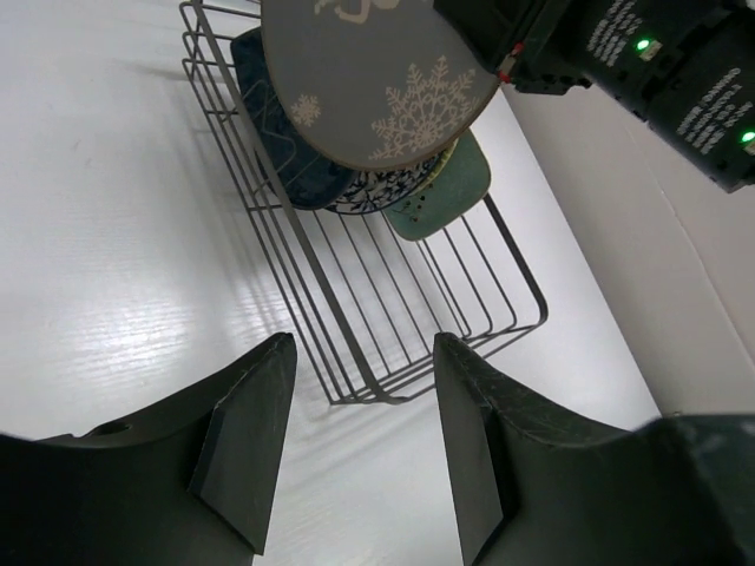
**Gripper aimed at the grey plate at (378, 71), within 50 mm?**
Yes.

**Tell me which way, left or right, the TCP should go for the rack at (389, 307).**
Right.

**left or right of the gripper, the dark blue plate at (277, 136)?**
Left.

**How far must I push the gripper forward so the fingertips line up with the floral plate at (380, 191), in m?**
0.250 m.

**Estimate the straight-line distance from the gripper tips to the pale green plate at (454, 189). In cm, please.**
33.7 cm.

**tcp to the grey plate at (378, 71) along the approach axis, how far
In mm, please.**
233 mm.

